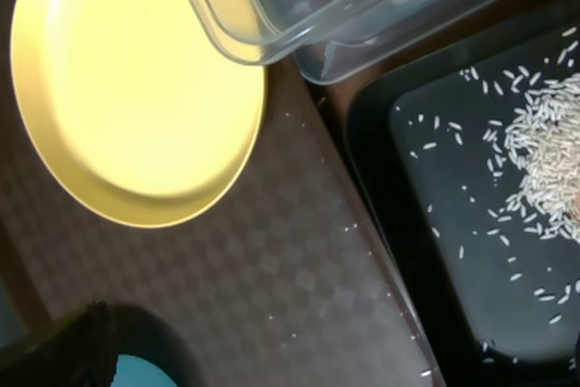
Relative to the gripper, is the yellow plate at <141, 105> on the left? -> Yes.
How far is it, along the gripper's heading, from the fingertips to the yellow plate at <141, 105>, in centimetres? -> ~22.1 cm.
